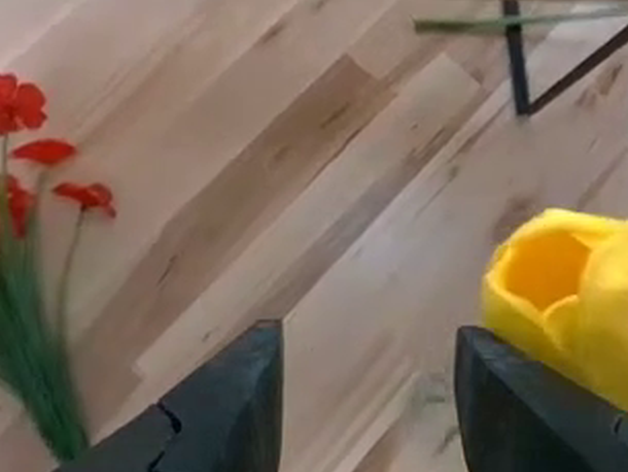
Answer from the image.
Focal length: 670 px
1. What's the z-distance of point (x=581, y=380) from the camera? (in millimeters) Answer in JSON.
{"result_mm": 98}
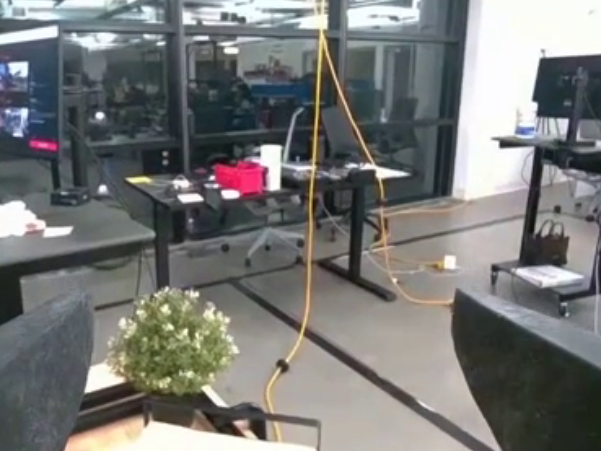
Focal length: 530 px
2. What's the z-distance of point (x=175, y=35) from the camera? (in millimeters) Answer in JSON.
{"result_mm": 3584}
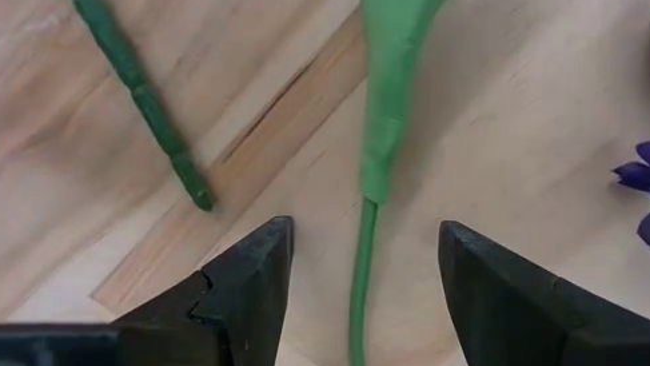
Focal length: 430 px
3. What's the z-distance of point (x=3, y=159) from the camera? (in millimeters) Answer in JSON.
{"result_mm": 99}
